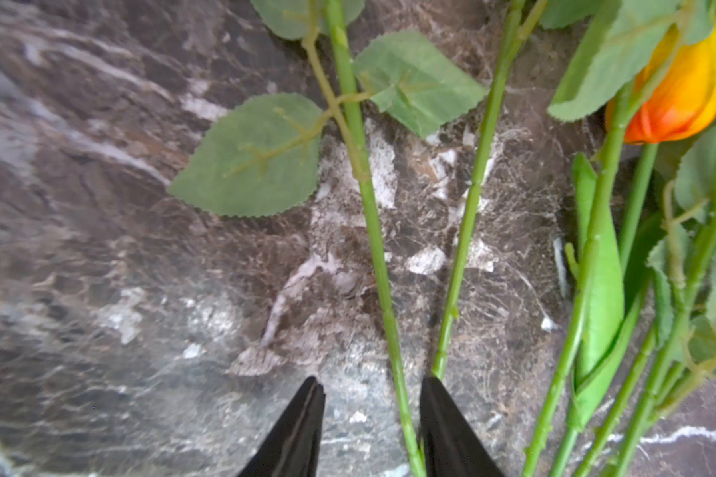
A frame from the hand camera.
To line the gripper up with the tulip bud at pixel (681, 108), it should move 4 inches right and 3 inches up.
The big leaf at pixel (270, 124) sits 4 inches from the gripper's fingertips.
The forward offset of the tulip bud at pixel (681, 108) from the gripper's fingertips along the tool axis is 2 inches.
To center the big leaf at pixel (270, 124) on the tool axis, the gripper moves 1 inch left and 3 inches up.
